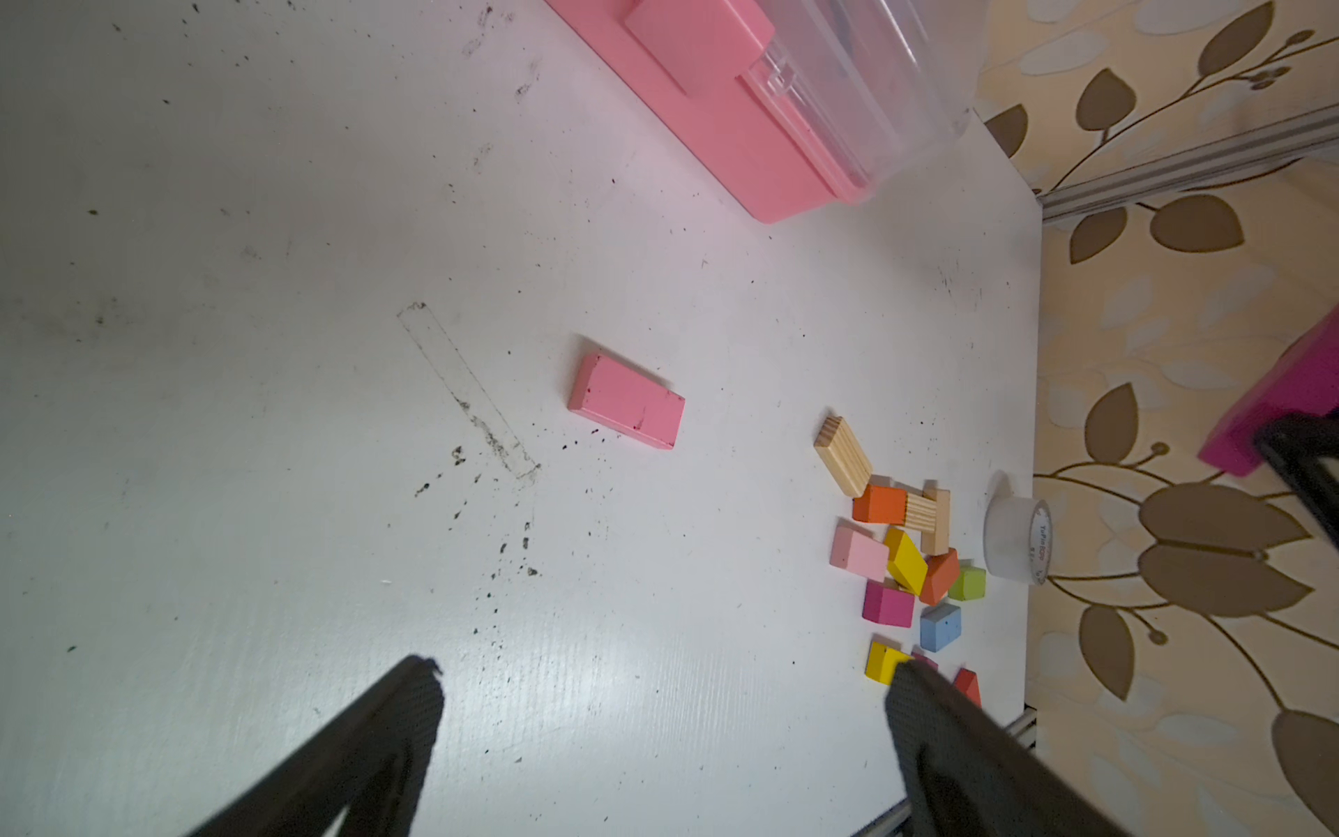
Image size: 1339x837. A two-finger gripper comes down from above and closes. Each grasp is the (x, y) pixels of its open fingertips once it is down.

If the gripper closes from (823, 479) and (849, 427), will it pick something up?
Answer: Yes

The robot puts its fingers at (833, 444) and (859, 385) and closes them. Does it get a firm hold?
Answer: No

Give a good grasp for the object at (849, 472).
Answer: [[817, 478], [845, 414]]

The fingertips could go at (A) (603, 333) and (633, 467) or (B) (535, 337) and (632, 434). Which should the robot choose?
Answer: A

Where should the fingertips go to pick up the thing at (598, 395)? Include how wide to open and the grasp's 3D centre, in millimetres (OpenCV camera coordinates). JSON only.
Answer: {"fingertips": [[610, 454], [637, 359]], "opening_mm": 51, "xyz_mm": [-23, -6, 249]}

